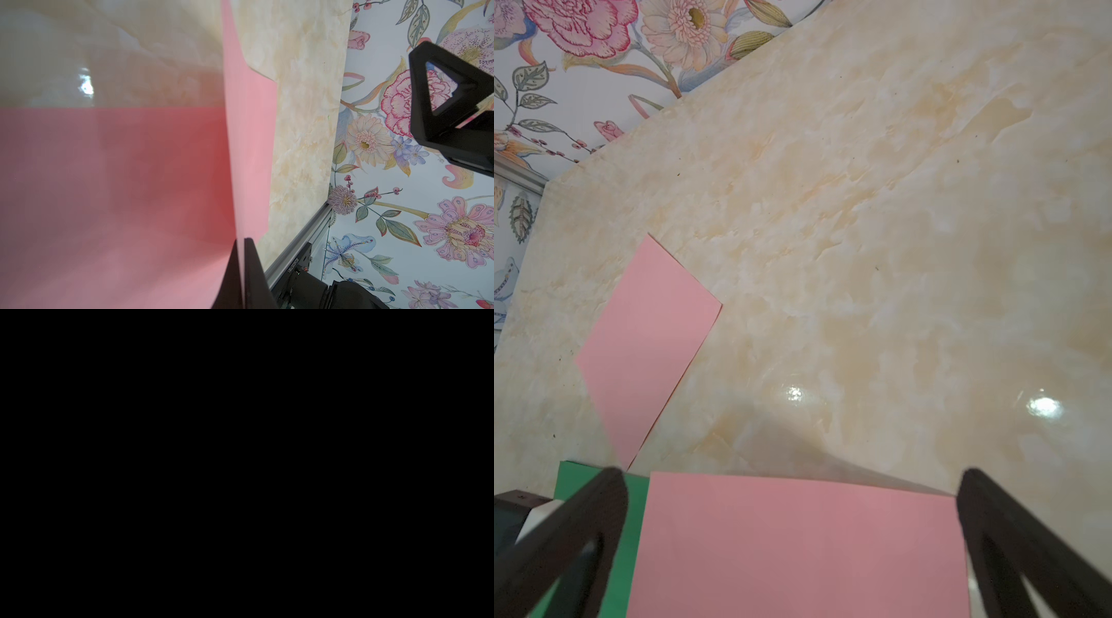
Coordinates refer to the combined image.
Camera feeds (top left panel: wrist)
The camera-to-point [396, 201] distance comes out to 481 mm.
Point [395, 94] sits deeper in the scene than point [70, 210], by 371 mm.
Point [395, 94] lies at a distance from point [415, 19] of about 166 mm.
